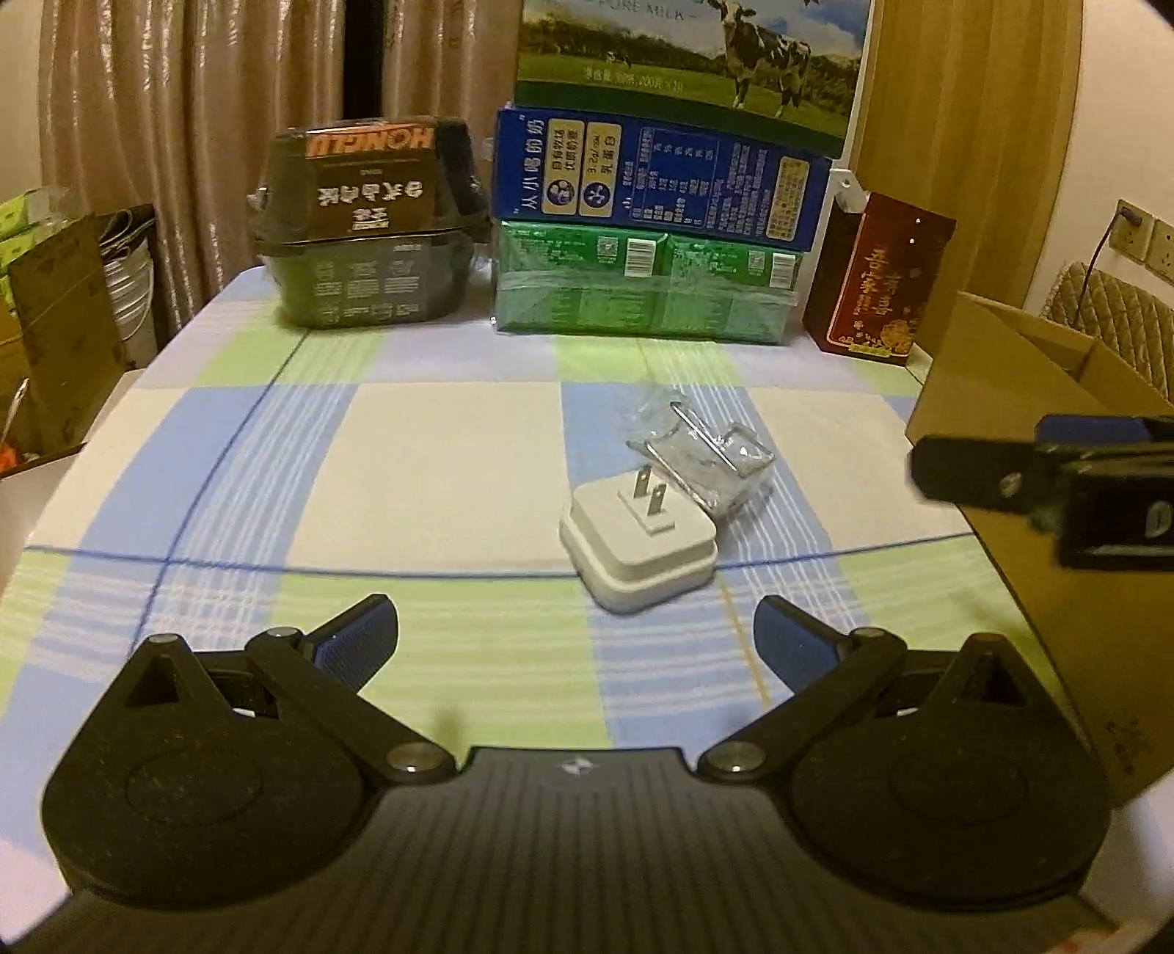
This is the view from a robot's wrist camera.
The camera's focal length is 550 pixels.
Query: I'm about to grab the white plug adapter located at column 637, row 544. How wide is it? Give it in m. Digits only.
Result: 0.065
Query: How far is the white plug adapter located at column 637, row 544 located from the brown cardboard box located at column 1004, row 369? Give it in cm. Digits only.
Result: 26.5
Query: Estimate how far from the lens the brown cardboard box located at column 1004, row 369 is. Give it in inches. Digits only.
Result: 10.5
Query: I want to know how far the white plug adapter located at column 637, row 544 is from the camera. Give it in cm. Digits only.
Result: 23.4
